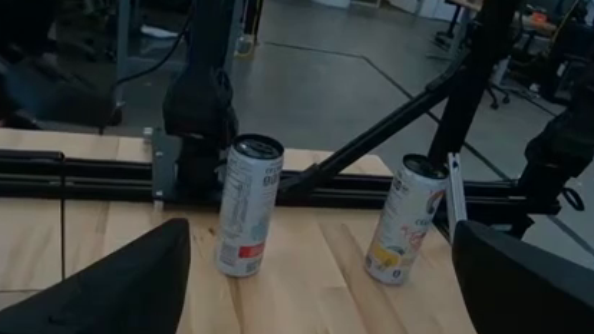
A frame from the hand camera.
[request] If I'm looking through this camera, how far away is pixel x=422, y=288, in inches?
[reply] Estimated at 23.0 inches.
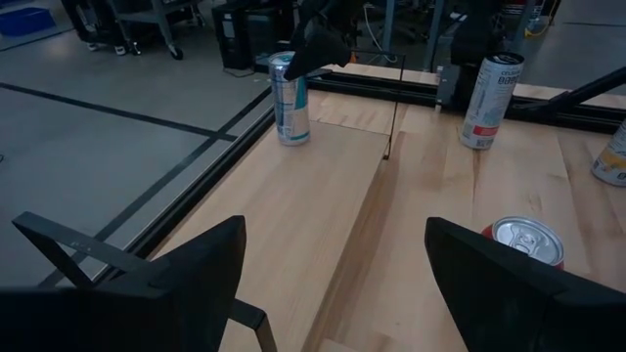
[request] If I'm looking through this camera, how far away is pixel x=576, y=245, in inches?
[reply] Estimated at 15.9 inches.
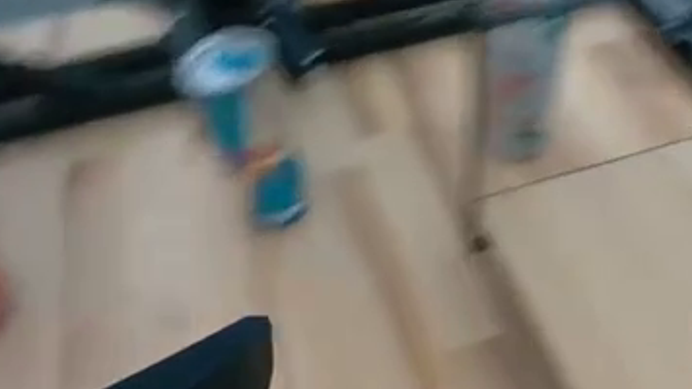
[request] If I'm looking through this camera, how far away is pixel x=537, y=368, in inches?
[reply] Estimated at 14.5 inches.
